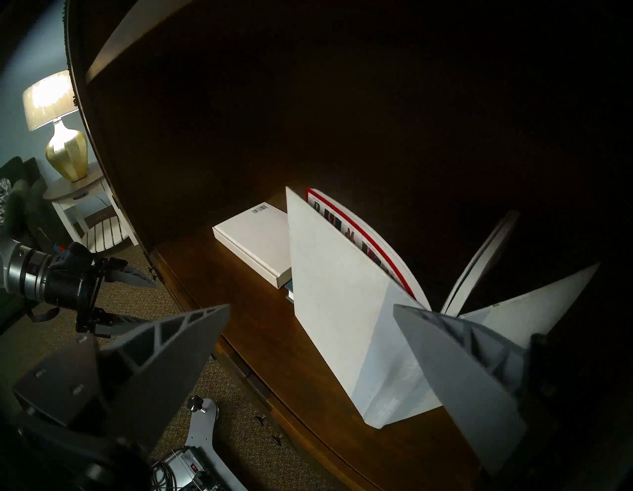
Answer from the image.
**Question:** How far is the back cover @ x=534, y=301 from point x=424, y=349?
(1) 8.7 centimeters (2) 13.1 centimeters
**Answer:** (2)

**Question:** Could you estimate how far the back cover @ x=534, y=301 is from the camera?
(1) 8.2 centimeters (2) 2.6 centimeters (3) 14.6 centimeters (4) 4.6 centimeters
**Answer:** (3)

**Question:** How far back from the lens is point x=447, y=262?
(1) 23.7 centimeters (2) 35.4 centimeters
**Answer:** (2)

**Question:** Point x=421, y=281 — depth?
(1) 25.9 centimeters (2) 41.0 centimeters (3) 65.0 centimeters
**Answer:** (2)

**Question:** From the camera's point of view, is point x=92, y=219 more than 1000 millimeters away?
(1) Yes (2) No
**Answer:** (1)

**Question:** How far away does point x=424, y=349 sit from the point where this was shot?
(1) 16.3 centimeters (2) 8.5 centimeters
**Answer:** (2)

